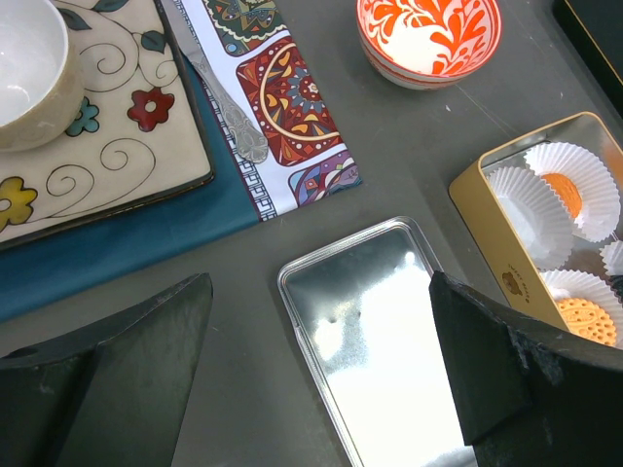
Input: how far left or right do the fingers have to go to be in line with the flowered plate near <132, 150>
A) left: 14.4 cm B) right: 14.4 cm
Output: A
Input: How far forward is the flowered plate near <132, 150>, measured from the fingertips along where the gripper points?
A) 15.3 cm B) 8.7 cm C) 27.0 cm
Output: A
Input: Is the white bowl near <26, 19> located at the right of the gripper, in this picture?
A) No B) Yes
Output: A
Input: Which way is the placemat near <46, 269> from the fingertips, left or right, and how far?
A) left: 19.6 cm B) right: 19.6 cm
Output: A
Input: Approach-axis distance from fingertips to the white bowl near <26, 19>, please.
A) 9.3 cm B) 1.9 cm C) 4.2 cm D) 20.4 cm
Output: D
